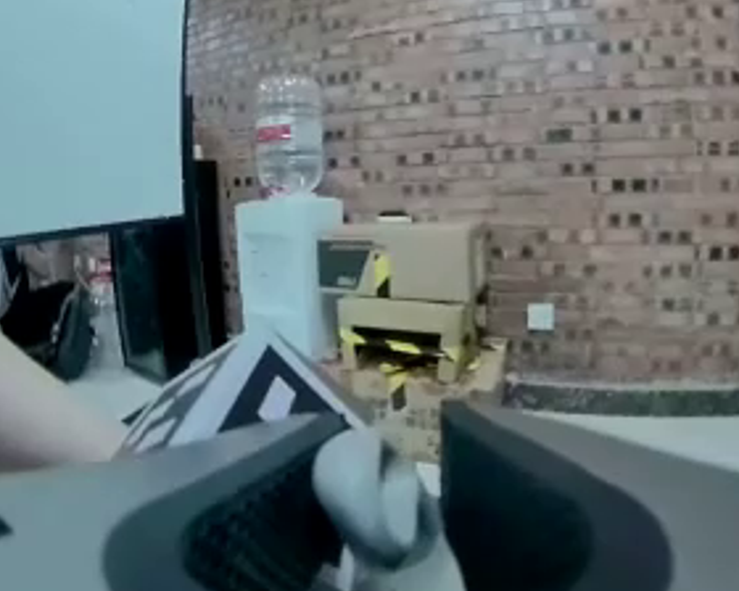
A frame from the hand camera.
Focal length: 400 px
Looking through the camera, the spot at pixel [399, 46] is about 133.9 cm away.
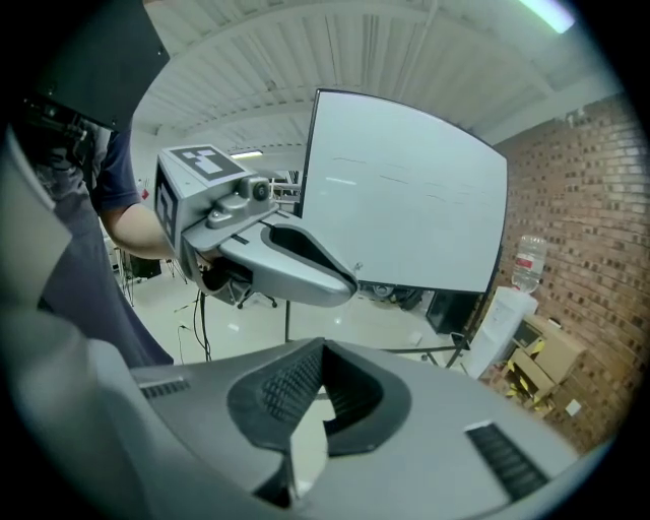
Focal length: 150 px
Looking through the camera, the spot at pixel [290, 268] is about 10.4 cm away.
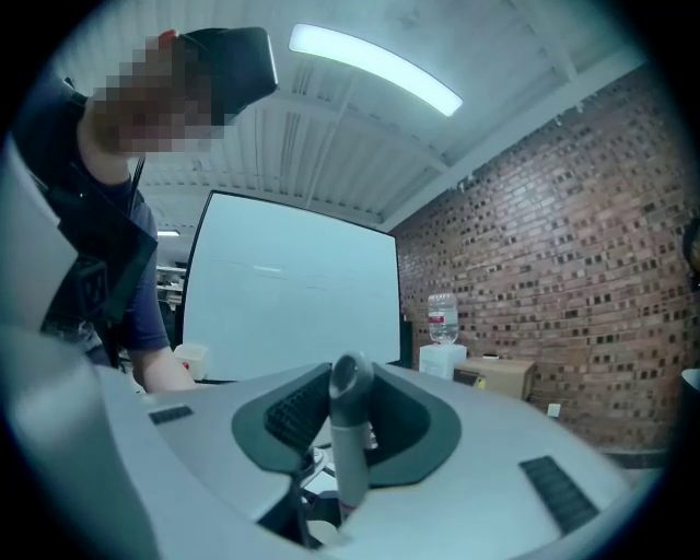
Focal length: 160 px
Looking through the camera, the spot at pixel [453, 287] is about 147.1 cm away.
